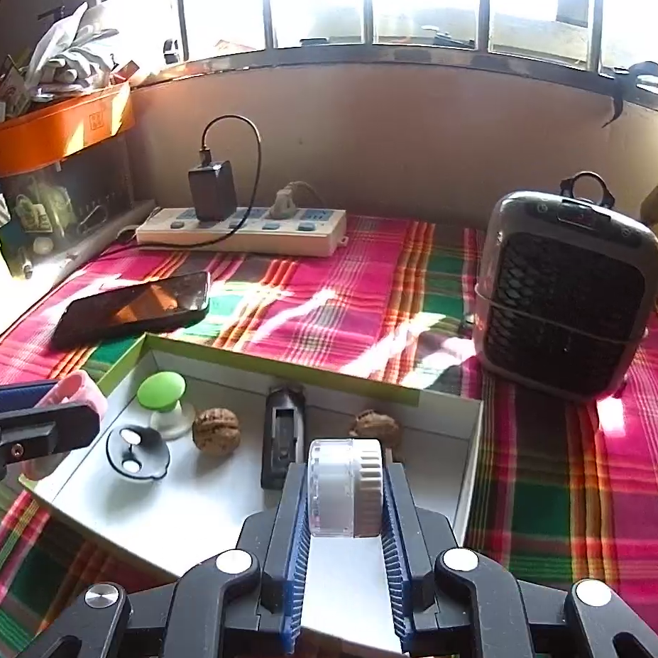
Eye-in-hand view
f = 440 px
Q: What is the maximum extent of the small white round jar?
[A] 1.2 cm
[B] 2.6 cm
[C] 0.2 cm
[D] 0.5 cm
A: [B]
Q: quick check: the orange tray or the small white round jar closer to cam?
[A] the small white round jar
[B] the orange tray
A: [A]
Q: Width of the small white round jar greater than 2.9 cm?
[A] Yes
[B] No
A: [B]
